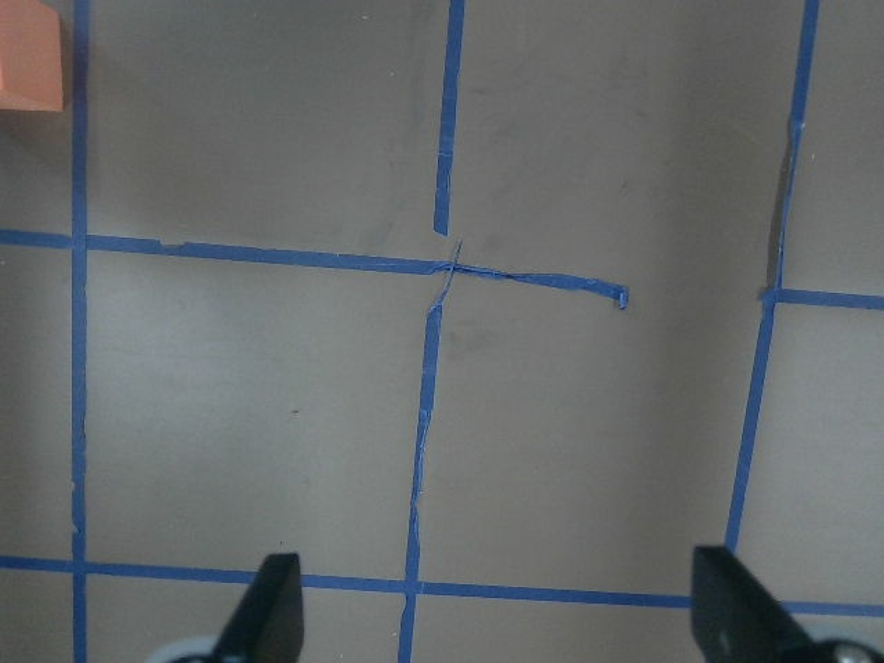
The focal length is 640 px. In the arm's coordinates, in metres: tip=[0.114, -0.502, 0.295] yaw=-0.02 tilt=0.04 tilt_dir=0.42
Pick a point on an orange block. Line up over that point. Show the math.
Orange block: pixel (29, 24)
Where the gripper would land: (449, 380)
Offset right in the picture ≈ -0.250 m
Offset up in the picture ≈ 0.229 m
Picture right, in the arm's axes = (cos(yaw), sin(yaw)) = (cos(-0.02), sin(-0.02)) = (1.000, -0.020)
Picture up, in the arm's axes = (-sin(yaw), cos(yaw)) = (0.020, 1.000)
Move = offset right · picture right + offset up · picture up = -0.250 · (1.000, -0.020) + 0.229 · (0.020, 1.000) = (-0.245, 0.234) m
Goal = tip + move = (0.114, -0.502) + (-0.245, 0.234) = (-0.131, -0.268) m
Distance to move = √((-0.245)² + 0.234²) = 0.339 m
Lined up before the move (within 0.02 m)? 0.339 ≥ 0.02, so no
